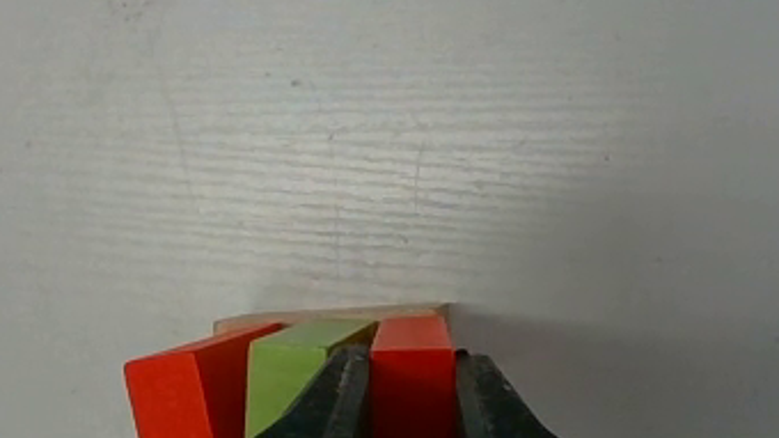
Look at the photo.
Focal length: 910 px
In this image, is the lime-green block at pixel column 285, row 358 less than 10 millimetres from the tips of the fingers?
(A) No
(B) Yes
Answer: A
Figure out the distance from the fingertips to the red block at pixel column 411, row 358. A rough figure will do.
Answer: 16 millimetres
